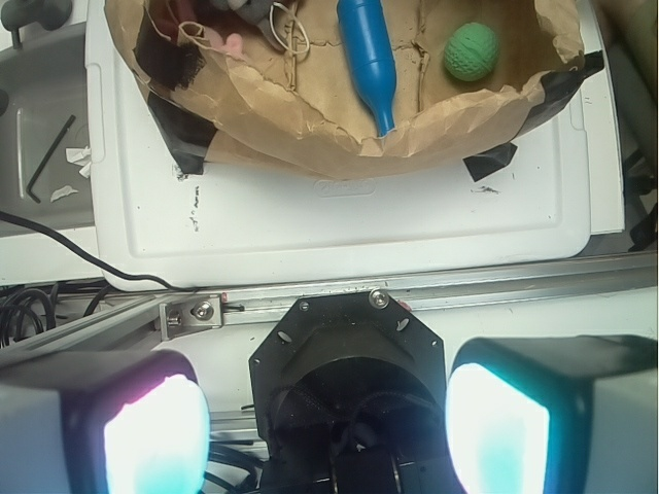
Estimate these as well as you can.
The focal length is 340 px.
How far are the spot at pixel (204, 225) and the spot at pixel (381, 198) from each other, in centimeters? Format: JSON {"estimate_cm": 15.3}
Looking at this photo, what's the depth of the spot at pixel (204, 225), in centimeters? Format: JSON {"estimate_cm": 29.2}
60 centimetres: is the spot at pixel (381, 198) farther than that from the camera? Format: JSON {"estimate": false}
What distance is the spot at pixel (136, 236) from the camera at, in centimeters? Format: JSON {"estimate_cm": 29.3}
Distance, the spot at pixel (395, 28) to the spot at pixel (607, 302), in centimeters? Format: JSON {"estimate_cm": 29.7}
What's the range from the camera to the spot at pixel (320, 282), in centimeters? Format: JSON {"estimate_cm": 28.7}
